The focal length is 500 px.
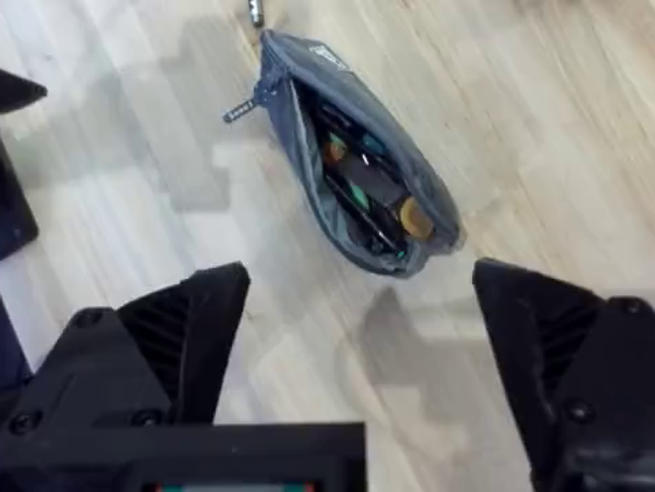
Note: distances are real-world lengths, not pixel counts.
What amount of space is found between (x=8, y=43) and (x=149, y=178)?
23.1cm

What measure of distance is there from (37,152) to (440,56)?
0.424 metres

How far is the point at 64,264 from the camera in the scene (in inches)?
20.81

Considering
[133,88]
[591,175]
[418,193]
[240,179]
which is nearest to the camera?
[418,193]

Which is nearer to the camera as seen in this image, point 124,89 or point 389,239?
point 389,239

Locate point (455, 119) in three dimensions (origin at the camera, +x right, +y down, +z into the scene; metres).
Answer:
(0.113, -0.112, 0.435)

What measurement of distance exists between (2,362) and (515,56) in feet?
5.603

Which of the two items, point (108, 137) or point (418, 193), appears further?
point (108, 137)

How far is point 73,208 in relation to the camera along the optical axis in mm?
529

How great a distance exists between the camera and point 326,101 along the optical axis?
1.342 feet

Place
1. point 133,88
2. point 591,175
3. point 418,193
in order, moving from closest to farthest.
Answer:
point 418,193, point 591,175, point 133,88

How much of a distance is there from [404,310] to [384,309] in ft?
0.060

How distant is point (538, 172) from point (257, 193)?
0.255 metres

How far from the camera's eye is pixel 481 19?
17.05 inches

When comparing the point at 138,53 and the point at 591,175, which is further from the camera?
the point at 138,53

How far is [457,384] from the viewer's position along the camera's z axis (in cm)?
42.6

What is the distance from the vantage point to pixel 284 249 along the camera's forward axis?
0.470m

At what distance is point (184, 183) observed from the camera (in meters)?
0.499

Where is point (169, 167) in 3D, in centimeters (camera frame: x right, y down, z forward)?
(-15.5, -7.8, 50.3)

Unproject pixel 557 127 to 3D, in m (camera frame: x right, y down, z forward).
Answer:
(0.196, -0.101, 0.413)

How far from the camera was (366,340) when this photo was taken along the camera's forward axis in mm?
448

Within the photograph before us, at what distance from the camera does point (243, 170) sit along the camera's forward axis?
1.587ft

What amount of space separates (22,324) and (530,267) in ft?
1.664
